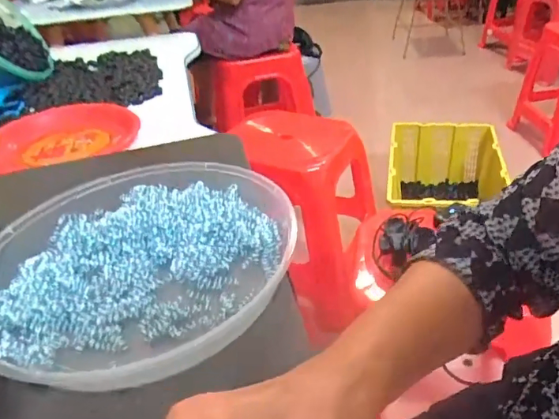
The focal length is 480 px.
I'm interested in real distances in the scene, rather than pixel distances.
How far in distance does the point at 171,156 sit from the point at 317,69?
72.62 inches

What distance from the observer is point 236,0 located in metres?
1.556

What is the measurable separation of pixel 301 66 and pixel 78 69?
3.375 ft

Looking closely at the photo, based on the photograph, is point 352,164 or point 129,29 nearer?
point 352,164

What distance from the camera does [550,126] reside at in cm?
175.8

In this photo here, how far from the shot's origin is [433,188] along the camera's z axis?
1.657 m

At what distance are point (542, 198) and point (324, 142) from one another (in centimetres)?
88.5

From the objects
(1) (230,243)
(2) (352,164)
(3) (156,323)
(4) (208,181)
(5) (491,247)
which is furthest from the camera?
(2) (352,164)

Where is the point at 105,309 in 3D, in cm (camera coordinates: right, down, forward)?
(-12.4, 7.3, 38.5)

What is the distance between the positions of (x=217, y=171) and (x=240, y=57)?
136.1cm

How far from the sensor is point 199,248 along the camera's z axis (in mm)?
414

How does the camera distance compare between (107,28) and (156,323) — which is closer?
(156,323)

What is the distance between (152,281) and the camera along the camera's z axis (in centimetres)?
40.4

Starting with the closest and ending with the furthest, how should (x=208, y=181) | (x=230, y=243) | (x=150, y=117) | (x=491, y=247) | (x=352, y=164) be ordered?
(x=491, y=247)
(x=230, y=243)
(x=208, y=181)
(x=150, y=117)
(x=352, y=164)

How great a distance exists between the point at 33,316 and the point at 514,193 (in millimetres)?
350

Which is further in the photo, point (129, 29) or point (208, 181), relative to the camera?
point (129, 29)

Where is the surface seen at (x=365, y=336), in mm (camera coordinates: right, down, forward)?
(43, 62, 232)

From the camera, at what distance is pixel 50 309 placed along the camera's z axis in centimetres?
38.9

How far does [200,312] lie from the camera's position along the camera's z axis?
371mm

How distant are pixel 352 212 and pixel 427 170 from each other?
0.517m

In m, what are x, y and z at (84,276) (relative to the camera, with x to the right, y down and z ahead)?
(-0.152, 0.053, 0.421)

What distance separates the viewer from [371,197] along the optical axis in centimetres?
125.9

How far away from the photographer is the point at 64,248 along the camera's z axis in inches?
17.50
